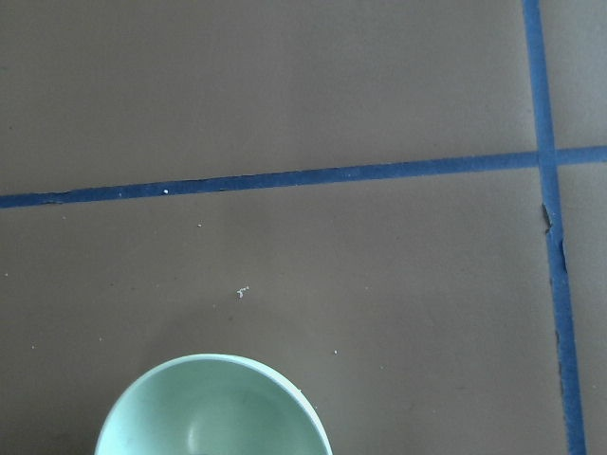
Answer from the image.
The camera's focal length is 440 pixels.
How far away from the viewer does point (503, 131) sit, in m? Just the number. 0.275
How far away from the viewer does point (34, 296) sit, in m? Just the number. 0.317
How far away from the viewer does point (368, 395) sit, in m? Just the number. 0.276
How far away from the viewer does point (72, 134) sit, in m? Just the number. 0.323
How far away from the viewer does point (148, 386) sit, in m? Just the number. 0.245
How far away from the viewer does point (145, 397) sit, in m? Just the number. 0.249
